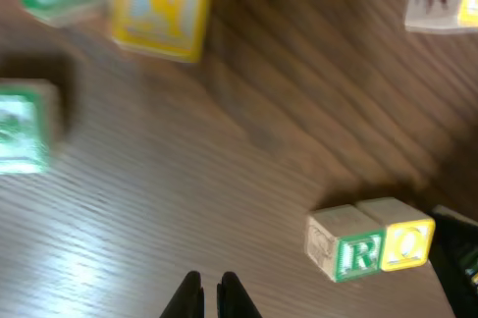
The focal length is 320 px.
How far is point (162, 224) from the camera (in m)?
0.172
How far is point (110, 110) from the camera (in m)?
0.146
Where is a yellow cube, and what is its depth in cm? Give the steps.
Location: (407, 224)
Edge pixels: (389, 198), (416, 266)
Size in the image = √((416 - 389)² + (266 - 198)²) = 73 px
Real size ≈ 4.1 cm
Depth = focal length · real size / size in the image = 320 · 4.1 / 73 = 18.0 cm
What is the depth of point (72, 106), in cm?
14.2
